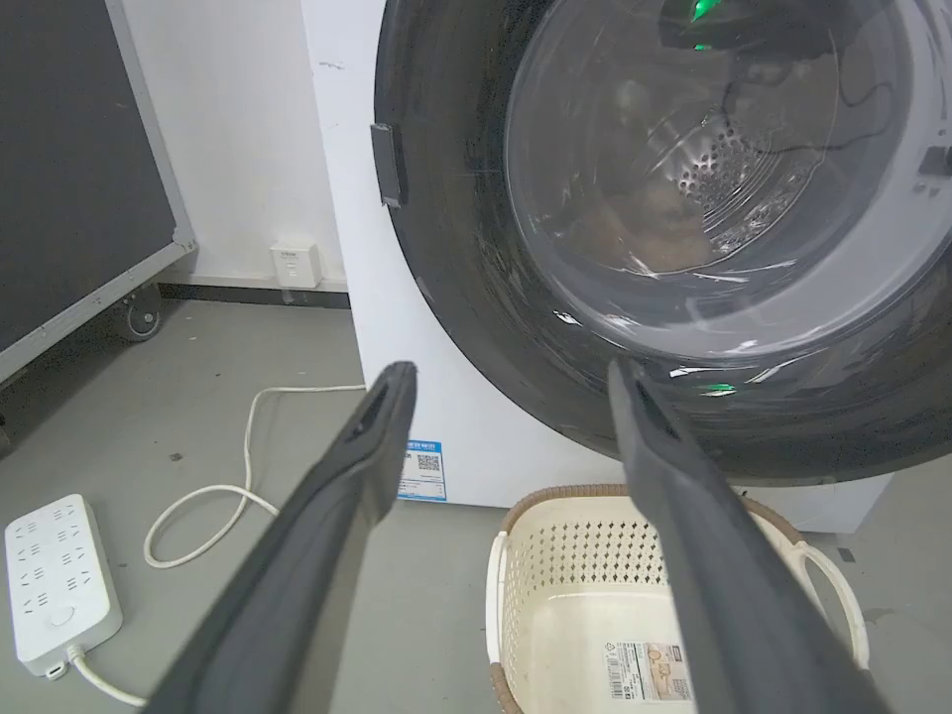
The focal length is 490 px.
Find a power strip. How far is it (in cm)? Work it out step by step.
Position in the image: (65, 608)
Edge pixels: (10, 602), (110, 573)
Size in pixels = √((110 − 10)² + (602 − 573)²) = 104 px
Physical size ≈ 11.4 cm
Depth = focal length × physical size ÷ size in pixels = 490 × 11.4 ÷ 104 = 53.7 cm
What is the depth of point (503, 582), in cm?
44.2
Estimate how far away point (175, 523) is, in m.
0.659
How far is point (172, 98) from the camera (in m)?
0.943
